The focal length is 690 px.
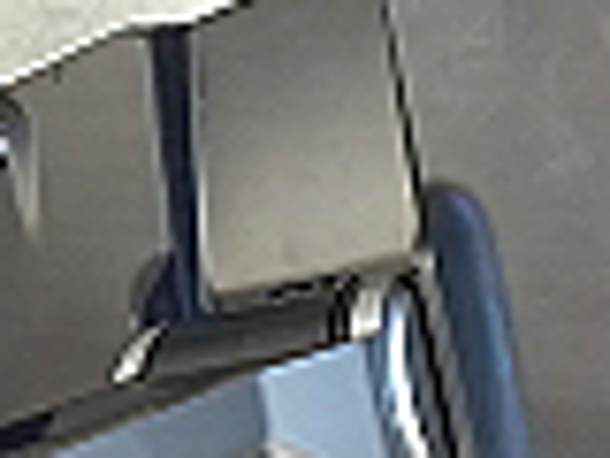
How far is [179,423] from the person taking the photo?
22.9 centimetres

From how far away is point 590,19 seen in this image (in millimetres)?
389

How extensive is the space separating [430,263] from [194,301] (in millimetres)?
211

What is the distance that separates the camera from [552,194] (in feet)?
1.266

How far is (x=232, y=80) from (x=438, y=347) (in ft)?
0.966

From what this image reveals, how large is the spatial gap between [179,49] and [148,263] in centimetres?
17.9

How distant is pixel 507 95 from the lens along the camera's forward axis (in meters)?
0.406

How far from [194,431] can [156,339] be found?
7.60 inches

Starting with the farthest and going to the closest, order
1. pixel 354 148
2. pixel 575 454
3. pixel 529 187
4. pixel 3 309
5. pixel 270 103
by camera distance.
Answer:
pixel 3 309, pixel 270 103, pixel 354 148, pixel 529 187, pixel 575 454

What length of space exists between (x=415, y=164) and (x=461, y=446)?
0.176 m

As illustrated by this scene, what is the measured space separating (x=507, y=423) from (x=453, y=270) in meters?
0.089

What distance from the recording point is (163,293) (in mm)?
511

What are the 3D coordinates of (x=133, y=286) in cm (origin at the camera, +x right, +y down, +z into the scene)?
(-12.4, 4.3, 52.2)

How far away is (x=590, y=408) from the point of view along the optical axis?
358 mm

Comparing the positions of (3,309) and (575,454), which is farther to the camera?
(3,309)

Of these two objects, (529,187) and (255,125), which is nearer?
(529,187)

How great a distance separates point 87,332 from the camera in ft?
1.769

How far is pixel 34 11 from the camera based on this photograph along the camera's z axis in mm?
941

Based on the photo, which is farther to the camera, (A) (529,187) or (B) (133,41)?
(B) (133,41)

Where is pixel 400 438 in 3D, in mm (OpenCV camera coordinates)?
(47, 104, 332)

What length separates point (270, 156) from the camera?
0.525m

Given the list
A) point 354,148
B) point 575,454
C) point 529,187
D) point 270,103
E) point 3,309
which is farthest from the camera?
point 3,309

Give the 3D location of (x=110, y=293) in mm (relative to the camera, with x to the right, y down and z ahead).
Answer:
(-144, 49, 532)
